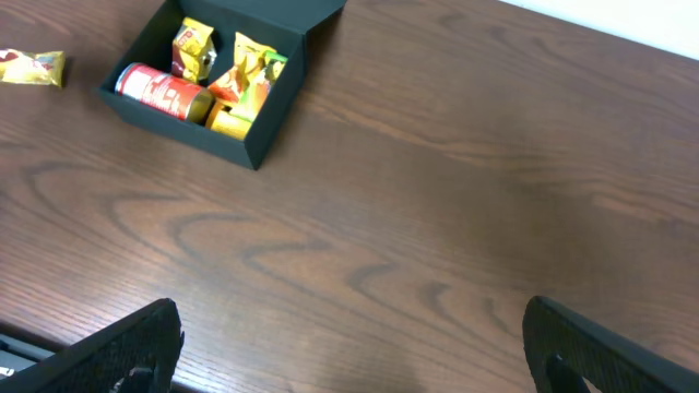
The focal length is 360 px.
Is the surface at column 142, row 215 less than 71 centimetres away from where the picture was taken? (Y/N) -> Y
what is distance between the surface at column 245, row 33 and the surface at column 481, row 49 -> 38.3 centimetres
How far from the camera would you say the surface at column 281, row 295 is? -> 42.9 centimetres
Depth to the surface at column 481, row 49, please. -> 59.4 centimetres
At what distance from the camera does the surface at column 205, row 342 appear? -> 40.4 centimetres
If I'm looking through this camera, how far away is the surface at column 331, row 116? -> 52.3 centimetres
